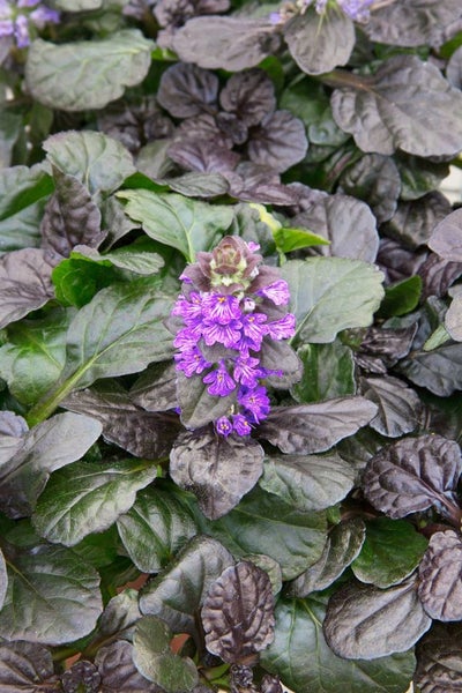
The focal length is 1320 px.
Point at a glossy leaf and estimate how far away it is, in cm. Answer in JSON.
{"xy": [87, 69], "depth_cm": 66.2}
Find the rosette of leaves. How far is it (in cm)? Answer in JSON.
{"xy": [232, 129], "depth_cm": 66.6}
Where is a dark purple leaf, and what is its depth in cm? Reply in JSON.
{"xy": [315, 424], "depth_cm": 50.0}
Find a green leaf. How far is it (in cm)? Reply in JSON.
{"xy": [112, 338], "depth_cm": 53.0}
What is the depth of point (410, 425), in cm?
54.2
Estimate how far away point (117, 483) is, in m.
0.500
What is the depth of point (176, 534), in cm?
51.0
